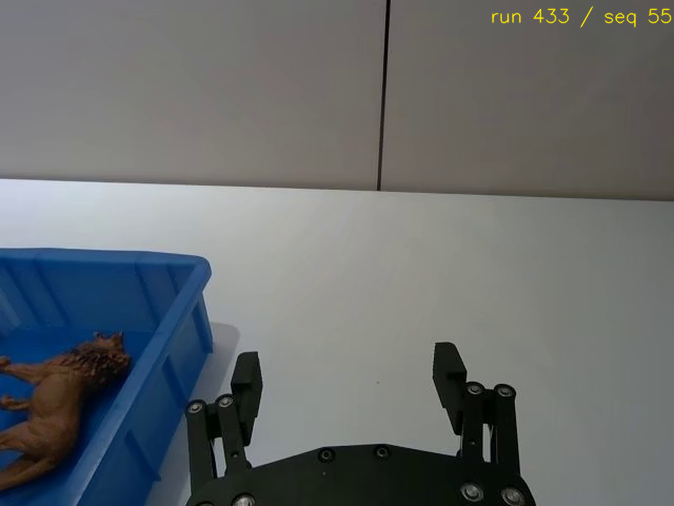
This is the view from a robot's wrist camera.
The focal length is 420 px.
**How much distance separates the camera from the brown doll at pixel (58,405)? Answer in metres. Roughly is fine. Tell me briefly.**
I'd say 0.24 m.

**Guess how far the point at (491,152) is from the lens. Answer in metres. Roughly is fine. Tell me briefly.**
About 0.48 m.

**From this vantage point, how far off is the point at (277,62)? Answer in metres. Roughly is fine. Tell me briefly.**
0.44 m.

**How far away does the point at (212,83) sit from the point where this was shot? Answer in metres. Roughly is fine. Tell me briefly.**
Roughly 0.46 m.

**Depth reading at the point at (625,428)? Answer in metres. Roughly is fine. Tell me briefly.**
Roughly 0.26 m.

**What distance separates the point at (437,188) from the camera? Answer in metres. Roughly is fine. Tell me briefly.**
It's 0.51 m away.

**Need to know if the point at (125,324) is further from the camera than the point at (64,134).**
no

